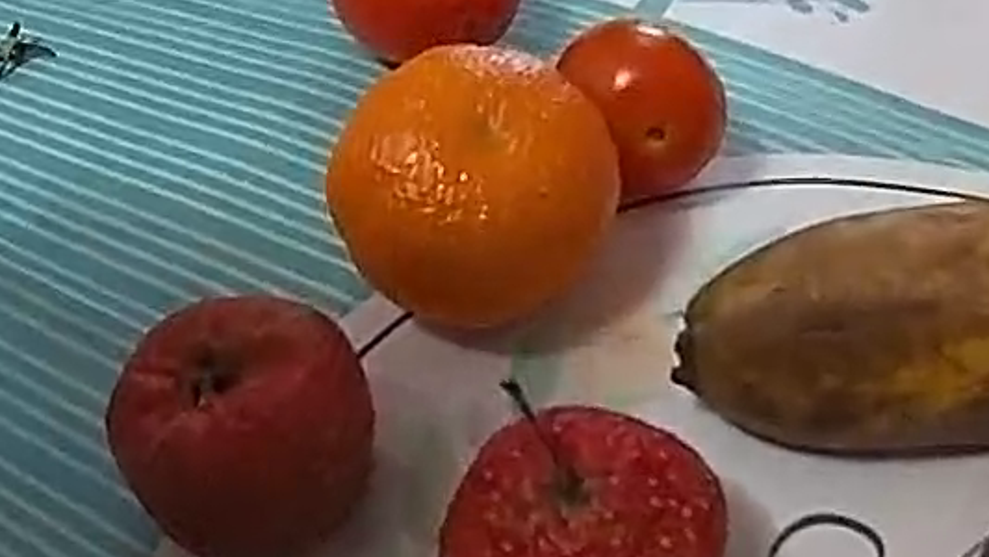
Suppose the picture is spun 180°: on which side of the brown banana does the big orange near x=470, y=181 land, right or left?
Right
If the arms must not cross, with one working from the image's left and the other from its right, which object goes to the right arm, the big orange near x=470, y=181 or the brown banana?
The brown banana
